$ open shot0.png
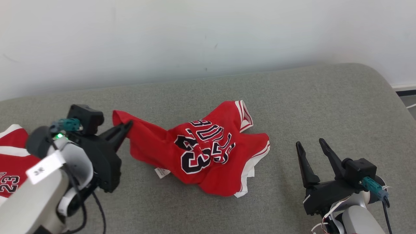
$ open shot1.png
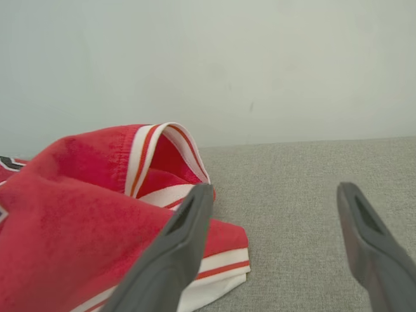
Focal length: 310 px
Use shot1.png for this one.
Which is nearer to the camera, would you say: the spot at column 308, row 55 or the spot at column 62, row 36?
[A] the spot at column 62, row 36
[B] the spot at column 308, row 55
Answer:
[B]
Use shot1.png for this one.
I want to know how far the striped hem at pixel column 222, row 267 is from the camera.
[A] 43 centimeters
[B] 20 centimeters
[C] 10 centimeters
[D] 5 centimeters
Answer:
[B]
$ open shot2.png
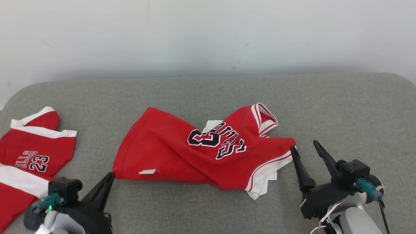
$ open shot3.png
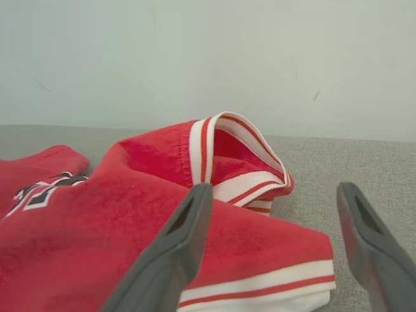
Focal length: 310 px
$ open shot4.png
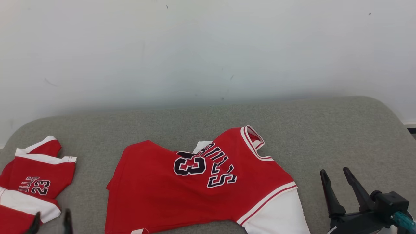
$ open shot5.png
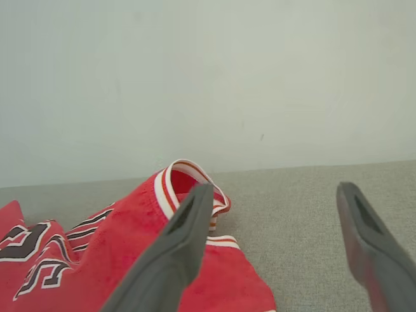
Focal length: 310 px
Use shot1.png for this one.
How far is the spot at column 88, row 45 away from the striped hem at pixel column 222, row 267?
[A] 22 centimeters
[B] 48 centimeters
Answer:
[B]
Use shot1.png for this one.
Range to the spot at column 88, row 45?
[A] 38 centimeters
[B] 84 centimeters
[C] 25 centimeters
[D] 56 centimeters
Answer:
[D]
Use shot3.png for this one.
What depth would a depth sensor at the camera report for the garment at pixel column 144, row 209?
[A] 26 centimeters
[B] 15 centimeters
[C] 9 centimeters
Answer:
[B]
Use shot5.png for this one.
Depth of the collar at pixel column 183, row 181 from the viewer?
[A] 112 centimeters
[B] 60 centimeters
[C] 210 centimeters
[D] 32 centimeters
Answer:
[D]
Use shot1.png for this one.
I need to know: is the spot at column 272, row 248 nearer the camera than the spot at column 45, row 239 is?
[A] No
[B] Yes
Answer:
[A]
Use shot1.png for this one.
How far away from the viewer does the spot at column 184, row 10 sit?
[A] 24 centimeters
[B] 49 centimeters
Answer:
[B]
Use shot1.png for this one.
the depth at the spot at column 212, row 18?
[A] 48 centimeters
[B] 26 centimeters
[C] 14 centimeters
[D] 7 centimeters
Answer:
[A]
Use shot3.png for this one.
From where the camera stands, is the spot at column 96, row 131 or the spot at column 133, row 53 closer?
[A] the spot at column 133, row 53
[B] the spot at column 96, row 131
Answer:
[B]
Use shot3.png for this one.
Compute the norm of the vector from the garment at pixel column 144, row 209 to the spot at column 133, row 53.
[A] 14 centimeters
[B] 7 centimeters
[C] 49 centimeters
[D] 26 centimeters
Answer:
[C]
